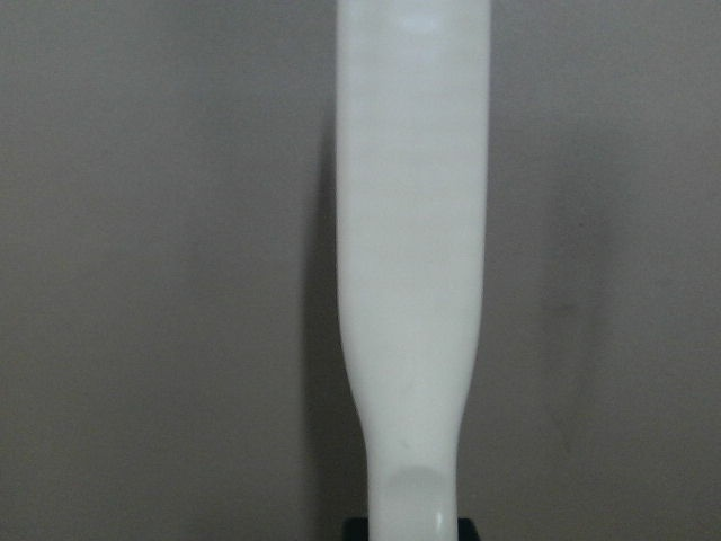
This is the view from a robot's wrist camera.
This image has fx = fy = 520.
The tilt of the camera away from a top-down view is 5 deg.
